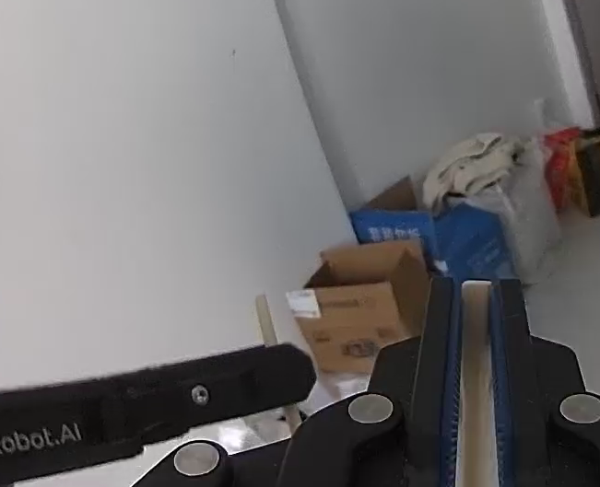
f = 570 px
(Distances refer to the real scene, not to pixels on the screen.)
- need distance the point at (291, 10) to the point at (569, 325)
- about 1.02 m
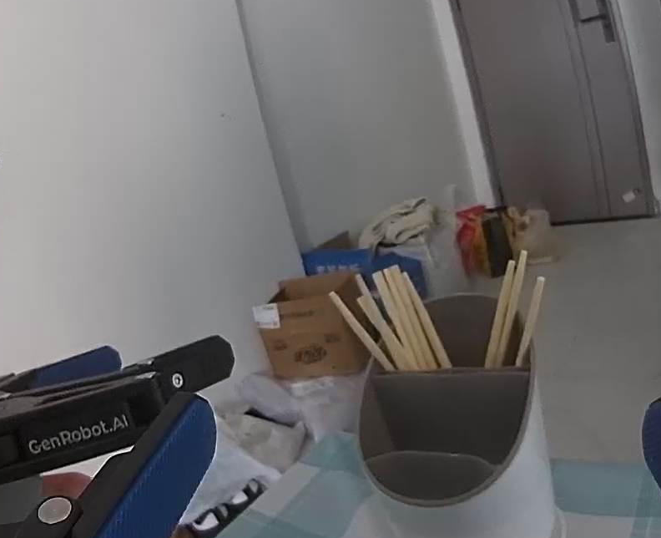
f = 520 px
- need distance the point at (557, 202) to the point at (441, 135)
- about 0.71 m
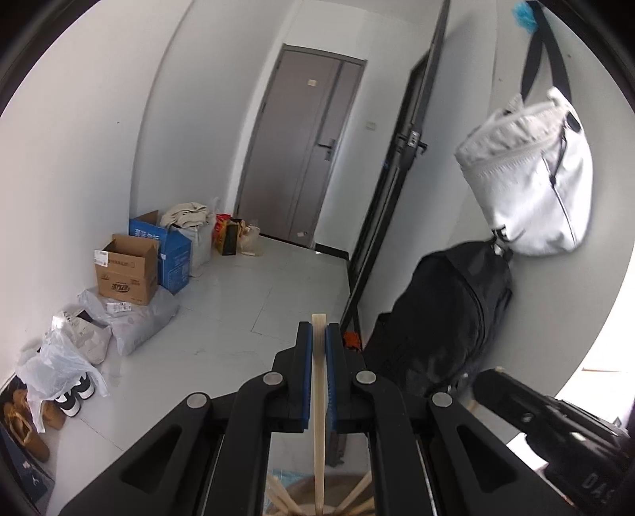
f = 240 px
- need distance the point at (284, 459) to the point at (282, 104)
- about 2.53 m
